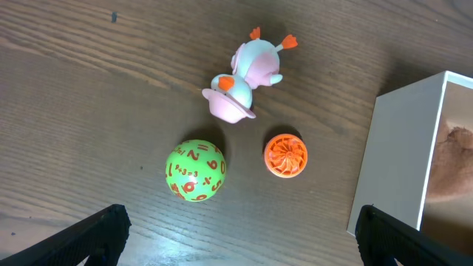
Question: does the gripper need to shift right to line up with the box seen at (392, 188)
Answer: yes

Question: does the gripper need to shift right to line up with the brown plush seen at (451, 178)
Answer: yes

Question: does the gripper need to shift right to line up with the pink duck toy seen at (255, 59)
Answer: yes

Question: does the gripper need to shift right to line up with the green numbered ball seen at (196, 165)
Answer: no

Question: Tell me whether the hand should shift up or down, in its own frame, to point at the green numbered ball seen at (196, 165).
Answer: down

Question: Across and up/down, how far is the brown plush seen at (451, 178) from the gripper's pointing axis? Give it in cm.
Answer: right by 25.6 cm, down by 10.2 cm

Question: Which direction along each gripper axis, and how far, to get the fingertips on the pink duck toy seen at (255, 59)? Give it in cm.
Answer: right by 1.9 cm, up by 2.8 cm, forward by 20.5 cm

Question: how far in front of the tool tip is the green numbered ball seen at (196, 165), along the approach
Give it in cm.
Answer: 12.3 cm

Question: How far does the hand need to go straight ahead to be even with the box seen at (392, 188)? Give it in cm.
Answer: 12.8 cm

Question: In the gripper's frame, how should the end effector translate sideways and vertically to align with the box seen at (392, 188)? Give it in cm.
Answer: right by 16.1 cm, down by 8.9 cm

